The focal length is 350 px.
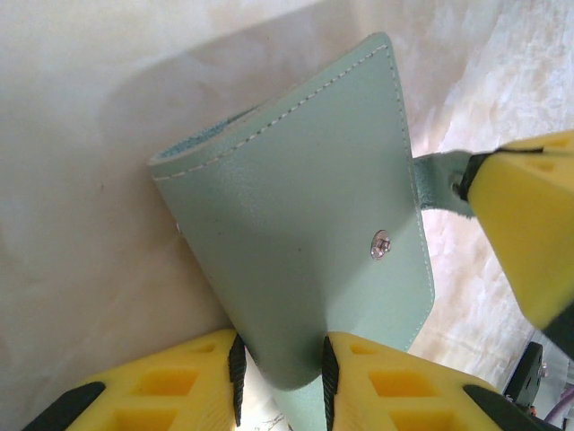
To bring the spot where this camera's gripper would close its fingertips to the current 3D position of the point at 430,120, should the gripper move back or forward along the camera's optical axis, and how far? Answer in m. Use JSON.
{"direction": "forward", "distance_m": 0.053}

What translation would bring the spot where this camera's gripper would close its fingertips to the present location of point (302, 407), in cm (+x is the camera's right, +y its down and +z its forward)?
(0.5, 1.7, 0.1)

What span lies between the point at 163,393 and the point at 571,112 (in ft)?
1.324

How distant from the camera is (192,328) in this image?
8.5cm

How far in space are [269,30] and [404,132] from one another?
4.7cm

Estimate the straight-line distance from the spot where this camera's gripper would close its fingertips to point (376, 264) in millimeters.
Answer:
36

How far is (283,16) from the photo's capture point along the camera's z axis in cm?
8.8

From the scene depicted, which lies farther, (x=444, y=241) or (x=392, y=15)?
(x=444, y=241)

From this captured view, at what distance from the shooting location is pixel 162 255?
77 mm

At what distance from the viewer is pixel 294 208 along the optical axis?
0.255 feet

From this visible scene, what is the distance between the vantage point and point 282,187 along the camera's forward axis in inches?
2.93

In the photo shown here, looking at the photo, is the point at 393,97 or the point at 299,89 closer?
the point at 299,89

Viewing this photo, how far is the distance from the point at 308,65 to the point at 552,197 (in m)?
0.066

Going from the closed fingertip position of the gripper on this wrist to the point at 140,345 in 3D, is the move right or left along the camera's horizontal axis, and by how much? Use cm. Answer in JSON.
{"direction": "left", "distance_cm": 3.2}

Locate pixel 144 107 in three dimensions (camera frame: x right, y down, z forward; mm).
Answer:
(-27, -22, 70)

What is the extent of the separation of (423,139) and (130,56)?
11.8 cm

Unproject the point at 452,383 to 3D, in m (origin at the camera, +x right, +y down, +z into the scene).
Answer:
(0.031, 0.030, 0.063)

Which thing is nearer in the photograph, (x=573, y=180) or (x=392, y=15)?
(x=573, y=180)

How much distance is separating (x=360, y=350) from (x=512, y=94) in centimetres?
20.3

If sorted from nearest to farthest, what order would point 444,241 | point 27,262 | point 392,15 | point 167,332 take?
point 27,262 < point 167,332 < point 392,15 < point 444,241

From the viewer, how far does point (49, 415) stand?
0.054 m

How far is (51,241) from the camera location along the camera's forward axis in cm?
6.3

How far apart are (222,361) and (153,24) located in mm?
68

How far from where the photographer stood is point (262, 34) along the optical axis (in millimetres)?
85

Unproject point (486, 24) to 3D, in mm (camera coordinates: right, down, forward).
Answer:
(99, -93, 168)

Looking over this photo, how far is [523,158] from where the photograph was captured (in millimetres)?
86

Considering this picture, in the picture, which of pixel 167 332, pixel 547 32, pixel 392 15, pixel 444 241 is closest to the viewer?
pixel 167 332
